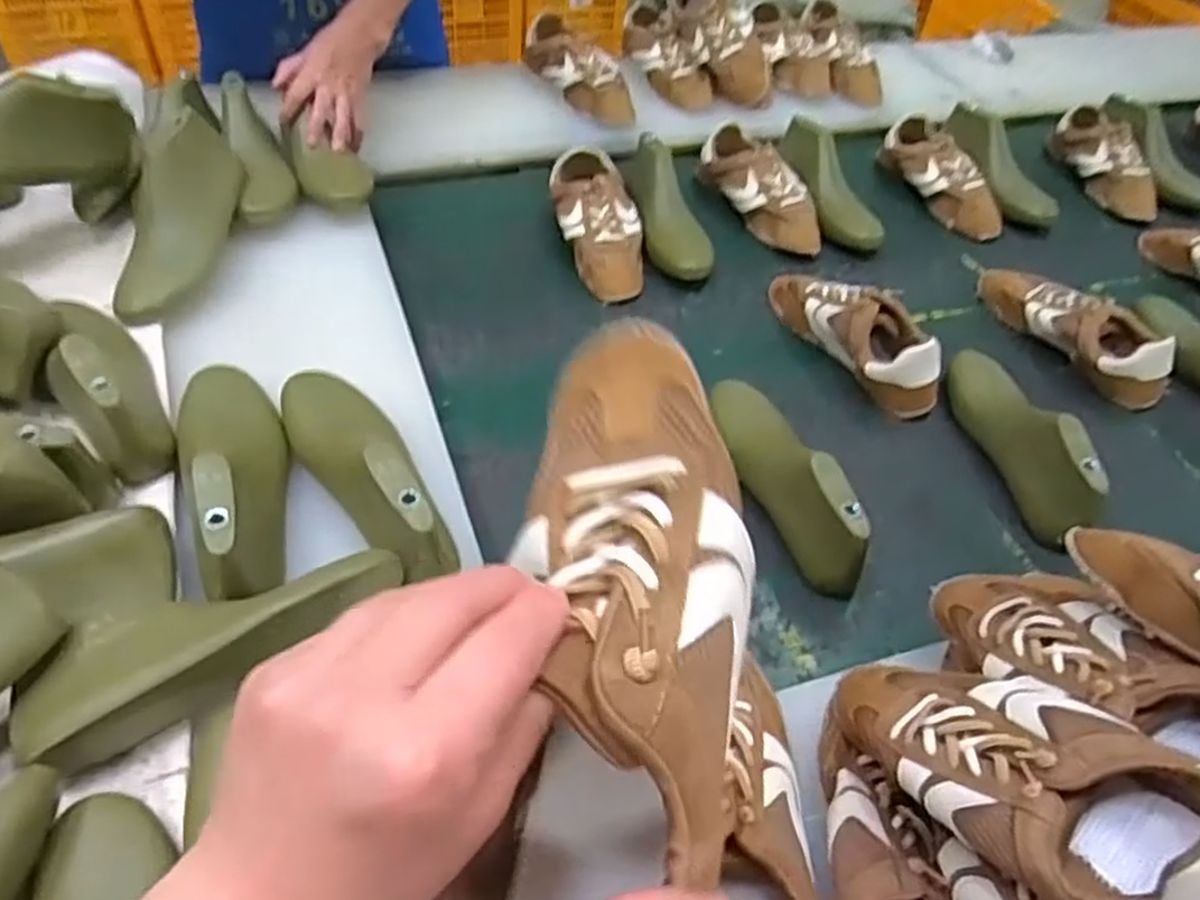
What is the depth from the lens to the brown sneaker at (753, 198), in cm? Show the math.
Opposite edges: (711, 136), (820, 252)
Physical size parallel to the image plane ≈ 21.8 cm
Size in pixels = √((820 - 711)² + (252 - 136)²) = 159 px
Focal length ≈ 820 px
Distance from the camera = focal length · physical size / size in pixels = 820 · 21.8 / 159 = 112.4 cm
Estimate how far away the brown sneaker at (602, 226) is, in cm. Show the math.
Opposite edges: (573, 149), (630, 301)
Physical size parallel to the image plane ≈ 20.4 cm
Size in pixels = √((630 - 573)² + (301 - 149)²) = 162 px
Distance from the camera = focal length · physical size / size in pixels = 820 · 20.4 / 162 = 103.3 cm
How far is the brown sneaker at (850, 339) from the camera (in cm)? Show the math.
Opposite edges: (779, 275), (934, 408)
Physical size parallel to the image plane ≈ 23.3 cm
Size in pixels = √((934 - 779)² + (408 - 275)²) = 204 px
Distance from the camera = focal length · physical size / size in pixels = 820 · 23.3 / 204 = 93.7 cm
